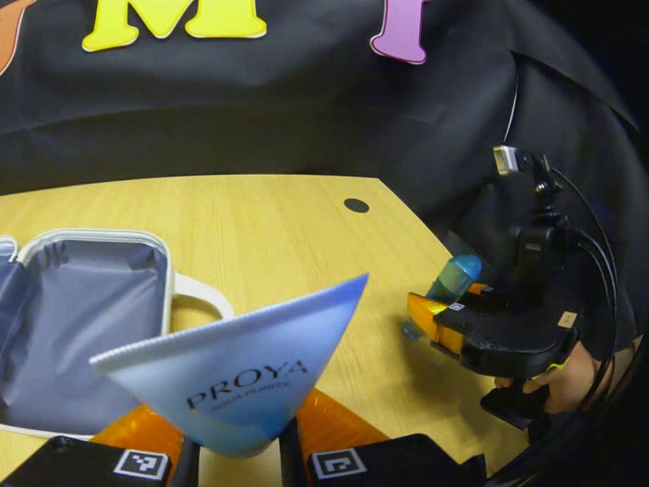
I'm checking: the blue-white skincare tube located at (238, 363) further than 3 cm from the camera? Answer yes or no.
yes
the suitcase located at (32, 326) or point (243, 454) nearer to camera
point (243, 454)
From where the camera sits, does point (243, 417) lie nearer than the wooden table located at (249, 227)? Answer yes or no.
yes
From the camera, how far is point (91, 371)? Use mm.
189
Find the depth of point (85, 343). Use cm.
20.7
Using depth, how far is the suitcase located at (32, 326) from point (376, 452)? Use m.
0.360
